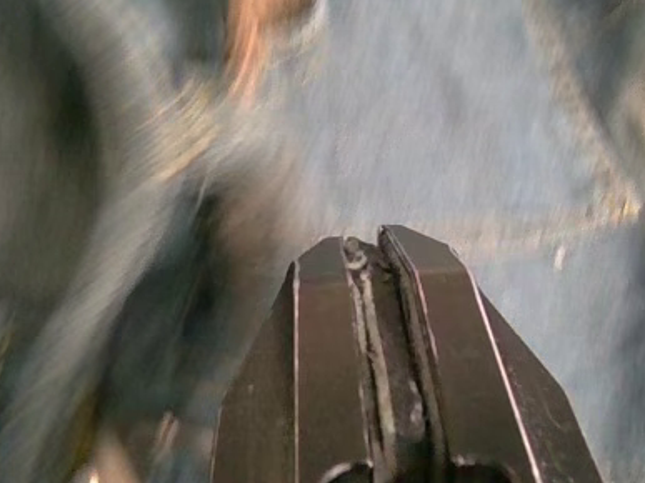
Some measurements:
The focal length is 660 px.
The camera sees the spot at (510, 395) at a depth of 62 millimeters.
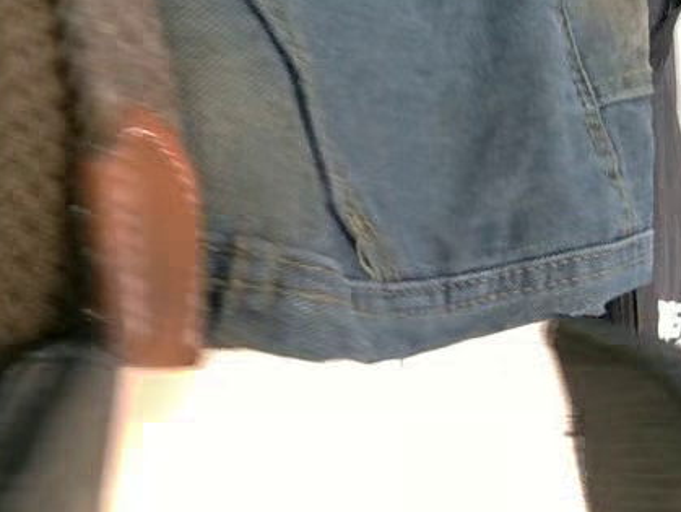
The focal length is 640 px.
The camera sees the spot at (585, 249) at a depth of 248 millimeters.
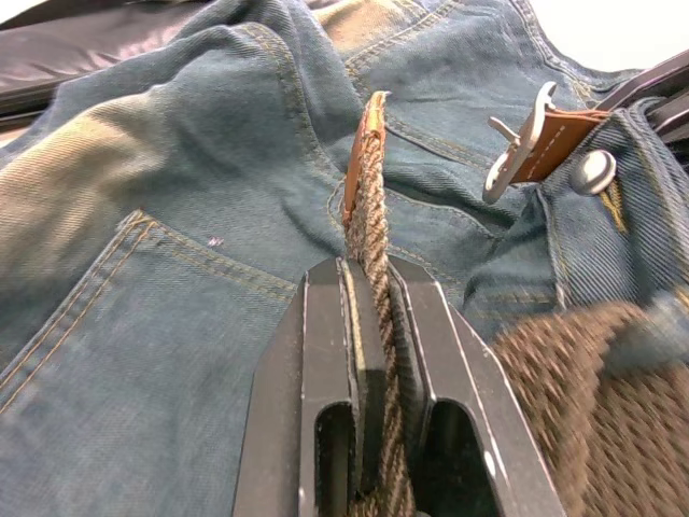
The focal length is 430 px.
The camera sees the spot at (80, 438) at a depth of 148 millimeters.
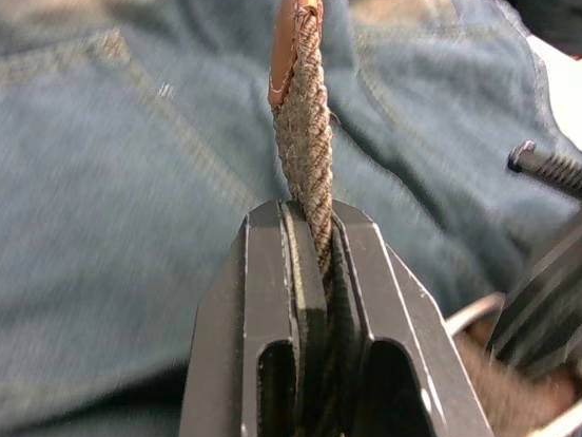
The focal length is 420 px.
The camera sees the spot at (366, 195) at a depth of 197 millimeters.
